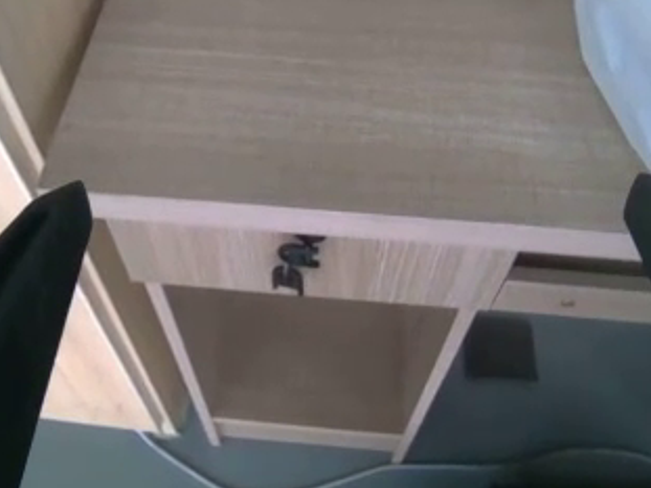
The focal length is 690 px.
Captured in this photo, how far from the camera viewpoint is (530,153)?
0.469m

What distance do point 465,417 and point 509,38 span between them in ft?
2.416

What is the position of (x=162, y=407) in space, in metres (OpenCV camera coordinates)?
(-0.226, 0.227, 0.951)

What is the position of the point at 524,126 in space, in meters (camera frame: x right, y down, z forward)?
(0.135, -0.080, 0.482)

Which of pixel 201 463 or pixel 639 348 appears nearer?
pixel 201 463

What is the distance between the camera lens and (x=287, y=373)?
1007 mm

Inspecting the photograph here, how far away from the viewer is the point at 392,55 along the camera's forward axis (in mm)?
513

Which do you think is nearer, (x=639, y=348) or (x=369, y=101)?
(x=369, y=101)

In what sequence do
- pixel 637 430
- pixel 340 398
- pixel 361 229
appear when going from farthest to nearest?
pixel 637 430 → pixel 340 398 → pixel 361 229

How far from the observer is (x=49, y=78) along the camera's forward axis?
483 millimetres

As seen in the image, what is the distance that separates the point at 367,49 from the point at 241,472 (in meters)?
0.748

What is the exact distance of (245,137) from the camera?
46.5cm

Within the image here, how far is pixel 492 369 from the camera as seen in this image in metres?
1.160

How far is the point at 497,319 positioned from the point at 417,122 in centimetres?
80.1

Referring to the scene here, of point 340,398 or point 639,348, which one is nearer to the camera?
point 340,398

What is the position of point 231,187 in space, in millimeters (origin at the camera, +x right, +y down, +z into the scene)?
(-61, -35, 440)

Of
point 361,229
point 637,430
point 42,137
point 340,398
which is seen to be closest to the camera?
point 361,229

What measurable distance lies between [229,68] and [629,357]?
0.955 metres

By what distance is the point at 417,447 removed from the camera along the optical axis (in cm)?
109.2

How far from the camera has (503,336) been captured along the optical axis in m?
1.195

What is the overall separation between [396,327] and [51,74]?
686mm

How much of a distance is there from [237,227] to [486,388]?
80.4 centimetres

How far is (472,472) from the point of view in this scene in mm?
1077
